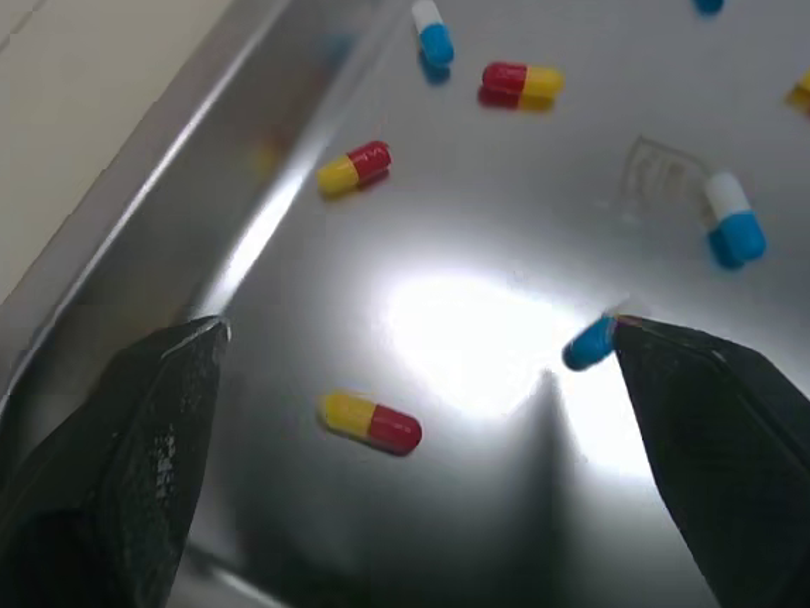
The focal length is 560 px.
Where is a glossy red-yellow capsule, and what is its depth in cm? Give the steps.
Location: (373, 422)
Edge pixels: (319, 404), (420, 442)
Span in pixels = √((420 - 319)² + (442 - 404)²) = 108 px
Real span ≈ 2.1 cm
Distance = focal length × real span / span in pixels = 560 × 2.1 / 108 = 10.9 cm
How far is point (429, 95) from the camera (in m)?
0.144
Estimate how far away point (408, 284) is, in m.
0.124
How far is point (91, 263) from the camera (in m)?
0.099
